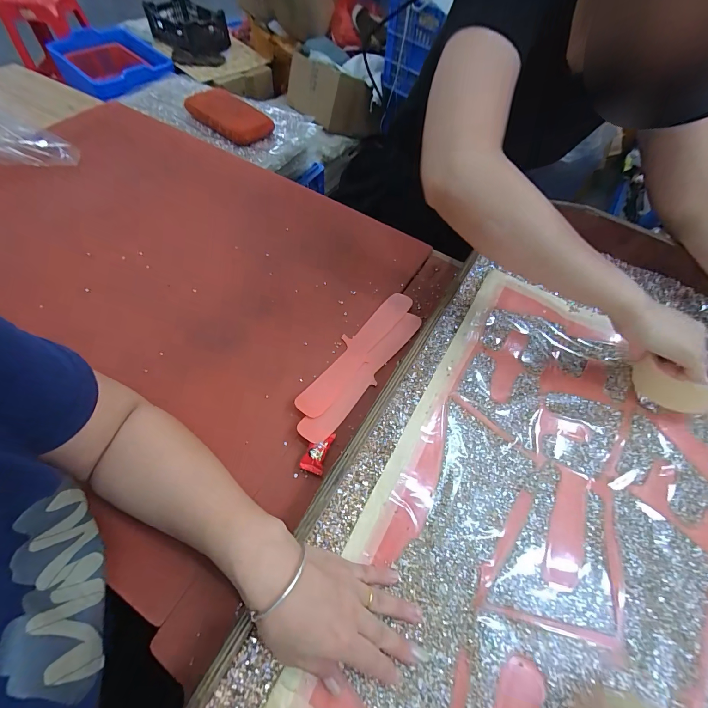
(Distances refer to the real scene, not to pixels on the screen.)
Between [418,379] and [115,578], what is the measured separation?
0.37 meters

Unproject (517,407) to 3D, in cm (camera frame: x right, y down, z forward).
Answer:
(20.4, 6.7, 40.9)

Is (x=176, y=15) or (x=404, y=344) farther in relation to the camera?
(x=176, y=15)

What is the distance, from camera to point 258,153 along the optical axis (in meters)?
0.94

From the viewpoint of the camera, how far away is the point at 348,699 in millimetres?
270

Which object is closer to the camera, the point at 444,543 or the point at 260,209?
the point at 444,543

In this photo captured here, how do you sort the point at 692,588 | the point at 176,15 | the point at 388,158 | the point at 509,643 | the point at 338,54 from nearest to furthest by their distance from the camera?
1. the point at 509,643
2. the point at 692,588
3. the point at 388,158
4. the point at 338,54
5. the point at 176,15

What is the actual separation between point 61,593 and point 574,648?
0.42m

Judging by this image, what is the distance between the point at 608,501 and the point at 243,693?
396mm

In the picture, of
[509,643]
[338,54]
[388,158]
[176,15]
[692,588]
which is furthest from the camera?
[176,15]

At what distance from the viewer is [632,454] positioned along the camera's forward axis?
1.266ft

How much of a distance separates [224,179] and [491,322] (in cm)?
57.2

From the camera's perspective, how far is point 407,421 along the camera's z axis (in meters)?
0.38

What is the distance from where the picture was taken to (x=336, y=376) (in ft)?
1.40

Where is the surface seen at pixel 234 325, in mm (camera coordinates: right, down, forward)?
(-169, -41, 466)

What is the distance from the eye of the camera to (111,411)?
0.30 meters

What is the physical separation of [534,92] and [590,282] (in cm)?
40.7

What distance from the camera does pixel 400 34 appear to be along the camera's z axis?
1.38m

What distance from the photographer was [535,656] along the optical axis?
11.41 inches

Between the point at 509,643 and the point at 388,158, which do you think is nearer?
the point at 509,643

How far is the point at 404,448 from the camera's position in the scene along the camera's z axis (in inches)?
14.54

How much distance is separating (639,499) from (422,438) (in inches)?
9.64

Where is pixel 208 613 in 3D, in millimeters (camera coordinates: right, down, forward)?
(-136, 242, 305)
